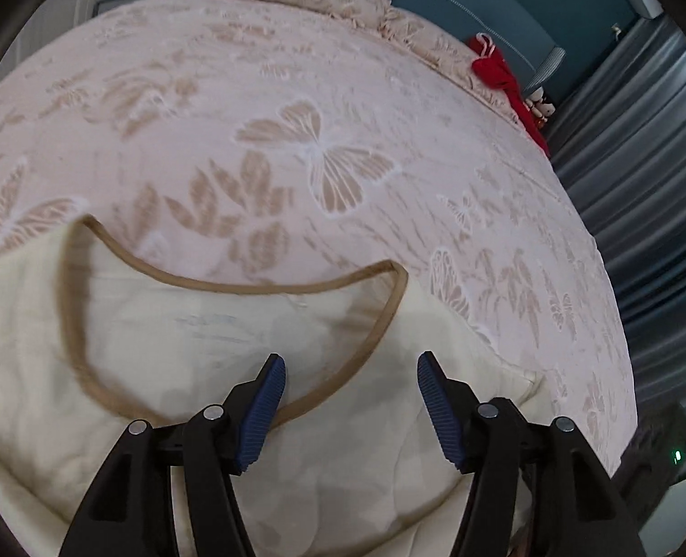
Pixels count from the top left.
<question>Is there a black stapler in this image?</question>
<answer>no</answer>
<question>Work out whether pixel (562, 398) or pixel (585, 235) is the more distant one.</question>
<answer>pixel (585, 235)</answer>
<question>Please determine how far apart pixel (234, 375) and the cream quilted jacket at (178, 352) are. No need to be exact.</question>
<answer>30 millimeters</answer>
